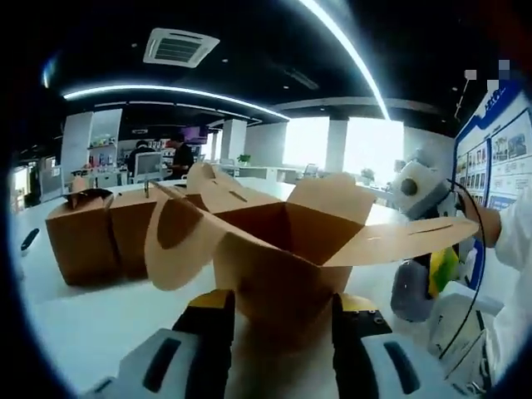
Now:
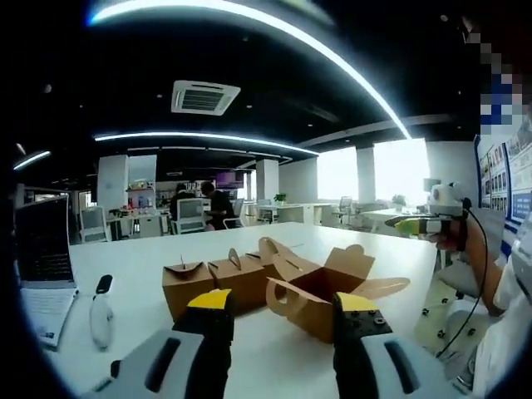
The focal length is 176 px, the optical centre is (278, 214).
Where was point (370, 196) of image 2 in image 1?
[337, 167]
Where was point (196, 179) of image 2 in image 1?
[161, 137]
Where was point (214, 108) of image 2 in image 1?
[189, 59]
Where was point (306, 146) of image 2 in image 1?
[278, 110]
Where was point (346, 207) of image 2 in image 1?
[311, 174]
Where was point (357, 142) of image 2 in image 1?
[332, 113]
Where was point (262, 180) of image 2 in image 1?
[227, 140]
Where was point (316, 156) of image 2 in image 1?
[287, 121]
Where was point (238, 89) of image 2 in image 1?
[217, 40]
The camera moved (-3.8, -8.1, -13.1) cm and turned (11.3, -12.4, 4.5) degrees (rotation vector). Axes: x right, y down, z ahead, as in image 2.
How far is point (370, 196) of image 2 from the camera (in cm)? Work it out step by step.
Match in image 1: (337, 167)
Lens distortion: too large to triangulate
Depth by eye ≈ 417.1 cm
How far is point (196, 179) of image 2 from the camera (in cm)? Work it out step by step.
Match in image 1: (161, 137)
Lens distortion: too large to triangulate
Depth by eye ≈ 576.9 cm
